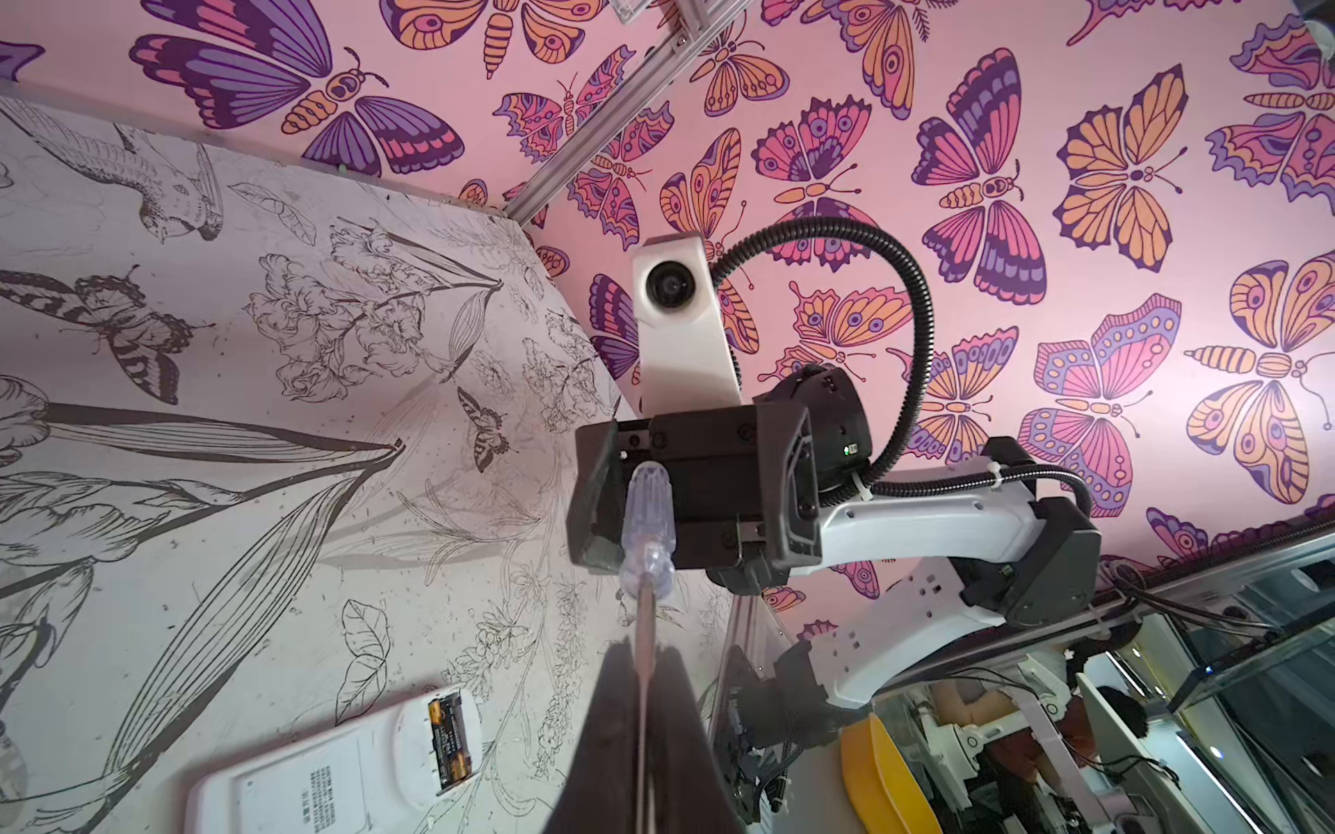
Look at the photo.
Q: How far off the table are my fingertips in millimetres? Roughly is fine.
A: 258 mm.
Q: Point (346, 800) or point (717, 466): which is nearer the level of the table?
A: Point (346, 800).
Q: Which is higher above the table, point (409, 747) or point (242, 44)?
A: Point (242, 44).
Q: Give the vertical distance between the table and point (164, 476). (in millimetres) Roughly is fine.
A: 0 mm.
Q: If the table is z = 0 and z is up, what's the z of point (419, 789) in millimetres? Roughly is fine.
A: 17 mm.
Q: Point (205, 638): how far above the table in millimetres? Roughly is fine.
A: 0 mm.
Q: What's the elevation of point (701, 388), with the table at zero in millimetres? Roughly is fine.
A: 262 mm.
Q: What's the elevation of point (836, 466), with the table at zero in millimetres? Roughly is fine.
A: 289 mm.
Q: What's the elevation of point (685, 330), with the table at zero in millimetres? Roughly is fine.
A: 271 mm.
